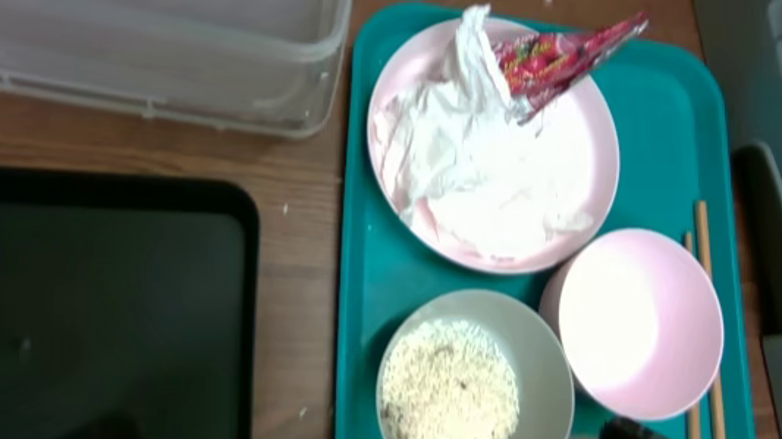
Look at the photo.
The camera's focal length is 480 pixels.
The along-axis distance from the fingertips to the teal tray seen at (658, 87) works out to 34 centimeters.
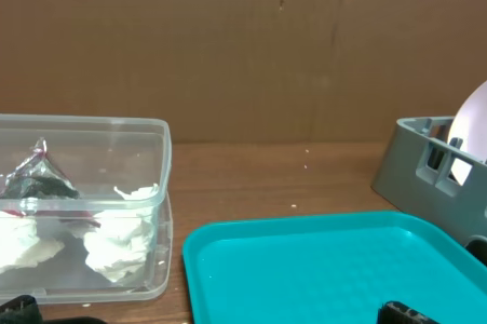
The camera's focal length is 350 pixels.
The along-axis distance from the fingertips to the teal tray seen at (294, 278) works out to 20 centimeters.
